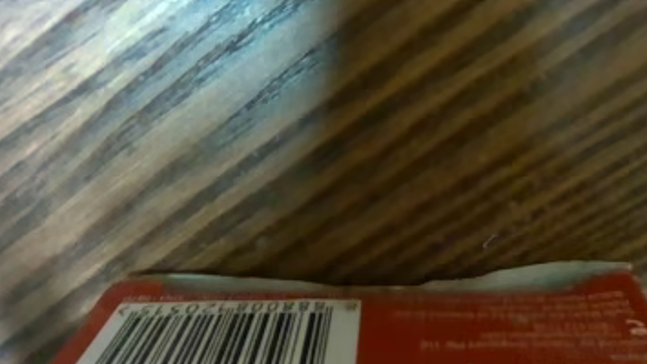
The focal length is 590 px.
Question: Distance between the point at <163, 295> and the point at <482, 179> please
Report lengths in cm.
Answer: ~4.5 cm

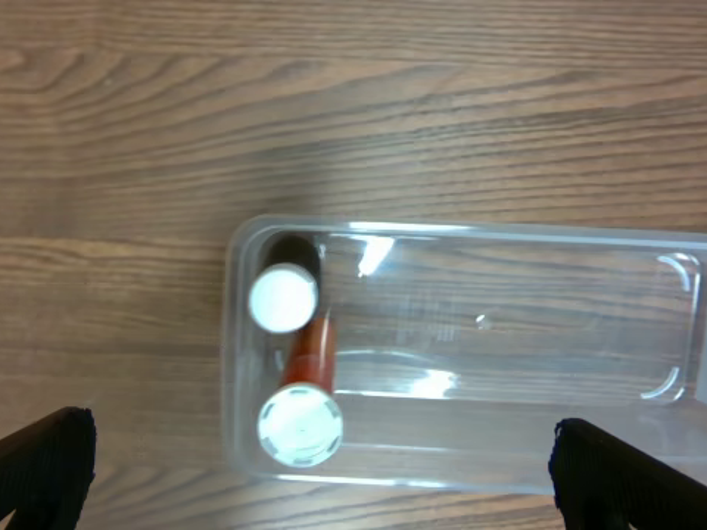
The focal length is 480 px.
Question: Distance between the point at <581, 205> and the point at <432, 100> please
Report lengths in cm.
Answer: ~12.4 cm

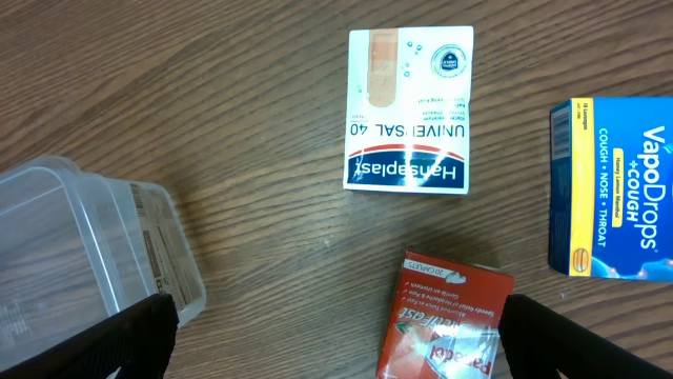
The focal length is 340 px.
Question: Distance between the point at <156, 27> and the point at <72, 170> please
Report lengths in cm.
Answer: ~16.0 cm

